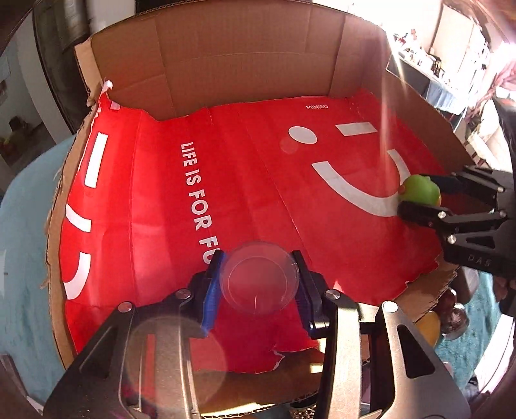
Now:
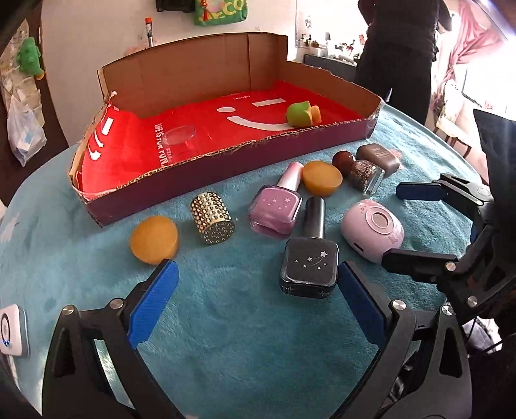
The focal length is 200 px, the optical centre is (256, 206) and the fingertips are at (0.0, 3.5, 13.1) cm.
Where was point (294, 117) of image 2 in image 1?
[417, 197]
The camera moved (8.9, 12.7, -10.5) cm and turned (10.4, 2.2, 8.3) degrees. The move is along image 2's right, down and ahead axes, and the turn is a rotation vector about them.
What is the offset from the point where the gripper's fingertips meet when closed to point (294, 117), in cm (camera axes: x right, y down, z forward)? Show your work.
Same point in image 1: (417, 197)
Lens distortion: too large to triangulate
Estimated depth ~ 25.8 cm
Right of the camera ~ 5.5 cm
Down from the camera ~ -12.5 cm
Offset = (right, down, depth) - fingertips = (5.5, -12.5, 25.8) - (0.0, 3.5, 13.1) = (5.5, -16.0, 12.7) cm
Between the fingers? no
